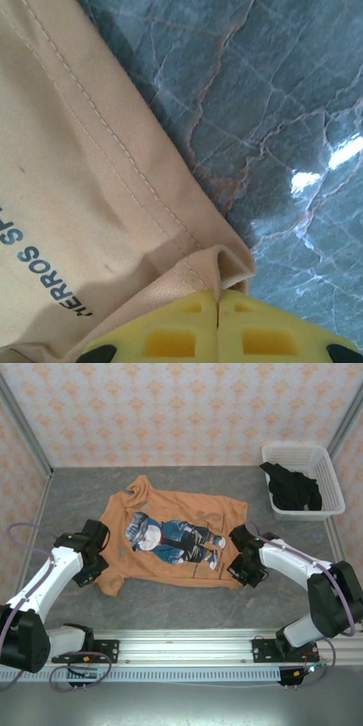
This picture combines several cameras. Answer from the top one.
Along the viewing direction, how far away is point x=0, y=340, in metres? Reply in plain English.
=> In this image, the depth of point x=0, y=340 is roughly 0.14 metres.
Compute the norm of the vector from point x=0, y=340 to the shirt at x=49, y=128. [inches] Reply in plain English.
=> From point x=0, y=340 to the shirt at x=49, y=128 it is 4 inches.
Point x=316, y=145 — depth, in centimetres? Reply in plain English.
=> In this image, the depth of point x=316, y=145 is roughly 9 centimetres.
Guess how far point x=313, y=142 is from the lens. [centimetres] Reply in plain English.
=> The camera sees point x=313, y=142 at a depth of 9 centimetres.
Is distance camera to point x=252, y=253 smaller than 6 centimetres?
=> No
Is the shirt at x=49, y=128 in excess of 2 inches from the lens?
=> Yes
